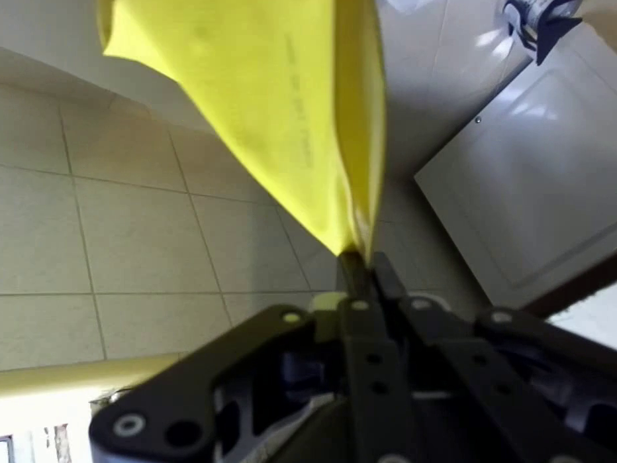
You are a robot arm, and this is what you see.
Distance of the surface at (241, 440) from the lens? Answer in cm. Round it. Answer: 10 centimetres.
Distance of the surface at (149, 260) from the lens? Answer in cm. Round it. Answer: 38 centimetres.
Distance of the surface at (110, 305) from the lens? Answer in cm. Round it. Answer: 33 centimetres.
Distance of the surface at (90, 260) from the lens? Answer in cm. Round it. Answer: 34 centimetres.
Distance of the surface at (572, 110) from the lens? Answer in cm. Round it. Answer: 59 centimetres.
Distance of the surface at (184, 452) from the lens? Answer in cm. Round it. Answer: 9 centimetres.
